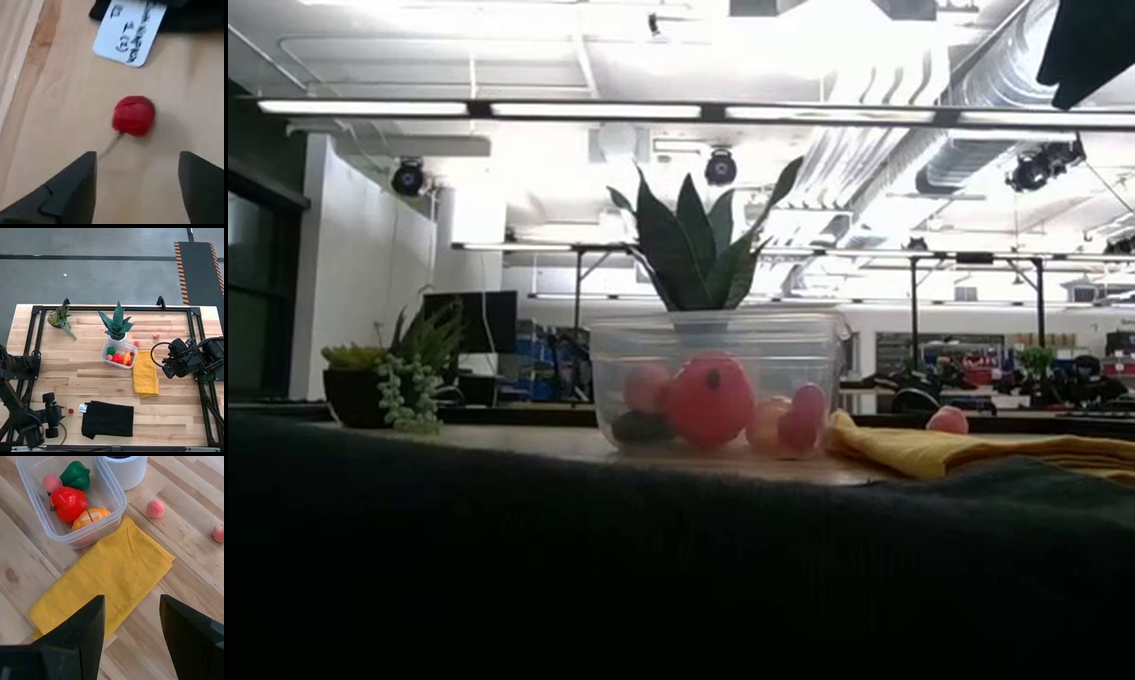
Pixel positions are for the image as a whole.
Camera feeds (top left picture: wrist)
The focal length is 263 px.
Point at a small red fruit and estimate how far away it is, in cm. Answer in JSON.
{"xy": [133, 116], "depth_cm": 13.2}
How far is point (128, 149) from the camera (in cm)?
14.6
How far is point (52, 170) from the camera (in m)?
0.149
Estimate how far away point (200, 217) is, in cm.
8.5
